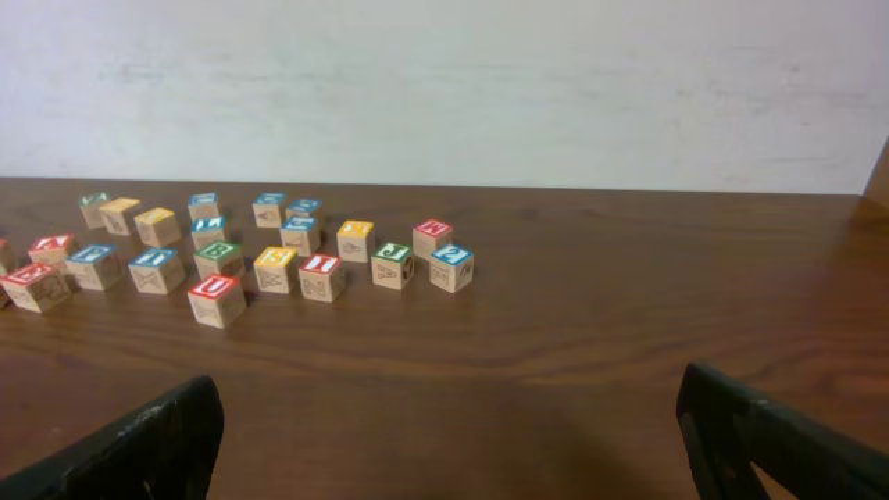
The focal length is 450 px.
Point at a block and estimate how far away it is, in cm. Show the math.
Location: (217, 299)
Endpoints: (195, 316), (240, 286)
Apparent span = sqrt((240 - 195)^2 + (316 - 286)^2) = 54 px
Physical span ≈ 4.3 cm
Depth = focal length * physical span / apparent span = 450 * 4.3 / 54 = 35.8 cm
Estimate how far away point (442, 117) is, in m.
0.574
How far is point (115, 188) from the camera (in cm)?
61.3
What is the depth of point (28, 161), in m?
0.633
